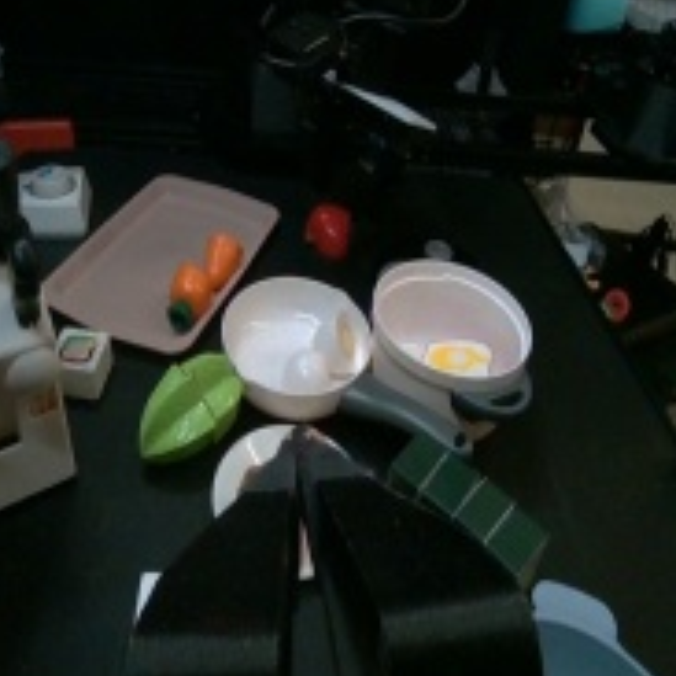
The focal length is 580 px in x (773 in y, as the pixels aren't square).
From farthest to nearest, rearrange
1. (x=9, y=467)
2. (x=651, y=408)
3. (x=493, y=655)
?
(x=651, y=408)
(x=9, y=467)
(x=493, y=655)

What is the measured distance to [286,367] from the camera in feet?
1.724

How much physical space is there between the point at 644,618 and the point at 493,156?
0.538 metres

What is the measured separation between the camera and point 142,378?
0.508m

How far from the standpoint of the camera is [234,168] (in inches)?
32.09

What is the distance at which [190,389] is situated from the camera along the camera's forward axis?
0.448 metres

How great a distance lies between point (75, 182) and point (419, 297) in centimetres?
42.2

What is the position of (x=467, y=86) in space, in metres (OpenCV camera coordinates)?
(0.205, -0.301, 0.959)

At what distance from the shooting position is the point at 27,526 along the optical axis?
15.49 inches

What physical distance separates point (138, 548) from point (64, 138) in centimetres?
56.3

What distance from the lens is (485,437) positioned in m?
0.512

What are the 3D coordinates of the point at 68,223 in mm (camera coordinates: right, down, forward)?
(-315, -101, 656)

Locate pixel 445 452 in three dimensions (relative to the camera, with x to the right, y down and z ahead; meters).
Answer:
(0.079, 0.064, 0.435)

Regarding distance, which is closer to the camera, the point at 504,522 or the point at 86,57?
the point at 504,522

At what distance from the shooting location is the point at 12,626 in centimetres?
34.5

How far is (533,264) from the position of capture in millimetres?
714

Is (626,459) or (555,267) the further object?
(555,267)

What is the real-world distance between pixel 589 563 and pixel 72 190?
0.613 m

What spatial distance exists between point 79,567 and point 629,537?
1.340ft

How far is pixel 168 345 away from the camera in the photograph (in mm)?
533

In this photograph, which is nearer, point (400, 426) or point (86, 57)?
point (400, 426)

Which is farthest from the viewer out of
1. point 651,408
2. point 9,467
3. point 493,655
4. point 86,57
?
point 86,57

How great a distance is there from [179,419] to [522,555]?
256mm
